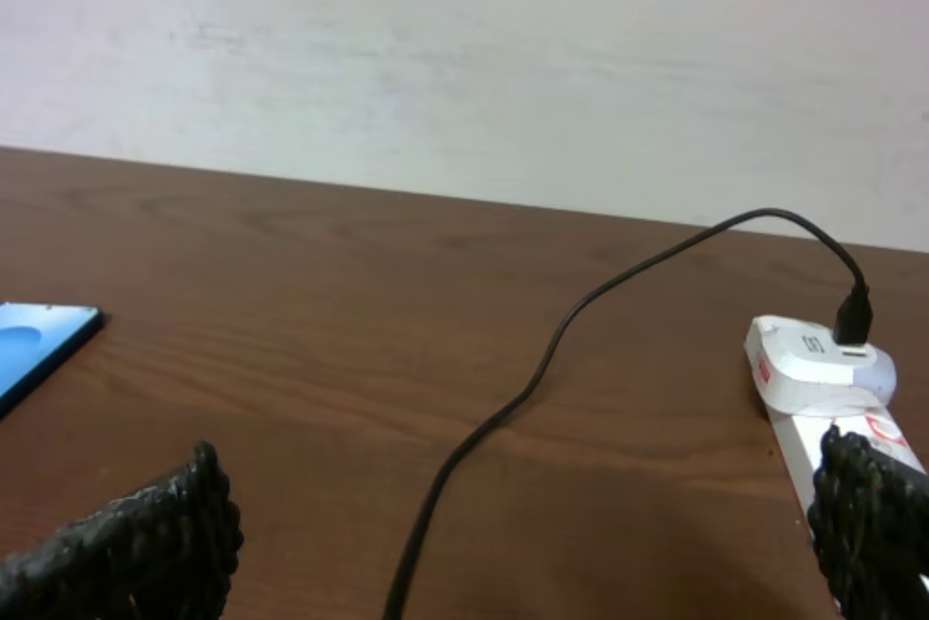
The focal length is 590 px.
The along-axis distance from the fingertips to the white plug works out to 193 mm.
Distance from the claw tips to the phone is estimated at 409 mm.
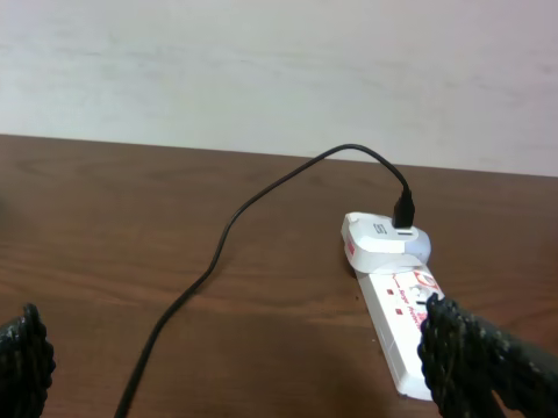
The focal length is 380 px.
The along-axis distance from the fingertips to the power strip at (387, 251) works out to 208 mm.
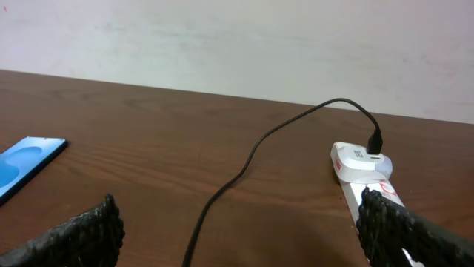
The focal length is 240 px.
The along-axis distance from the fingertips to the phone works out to 238 mm.
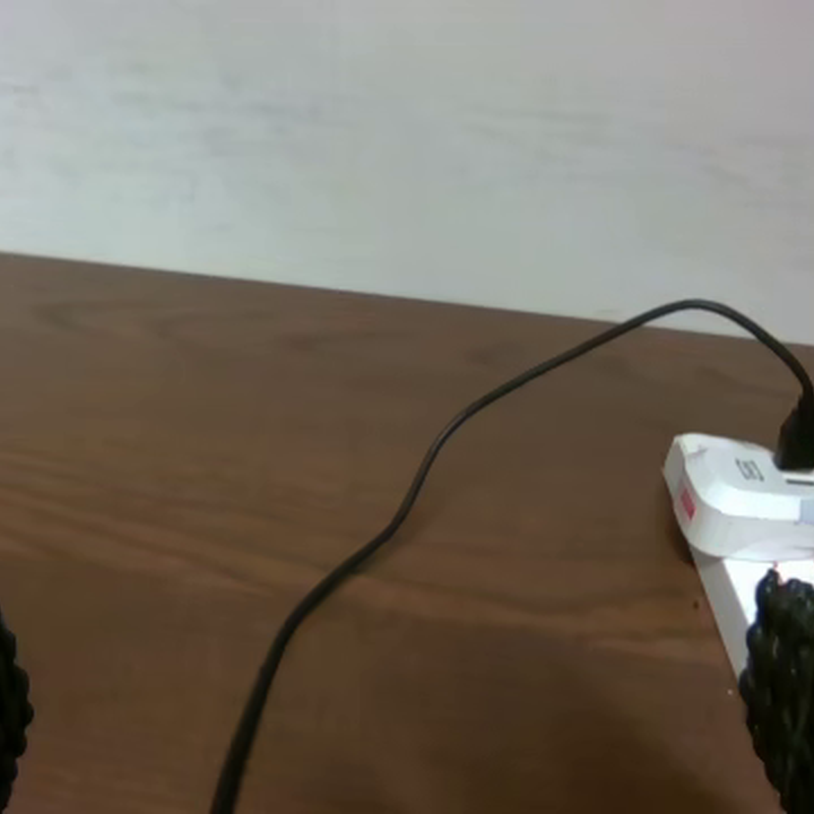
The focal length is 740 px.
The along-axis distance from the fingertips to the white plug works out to 192 mm.
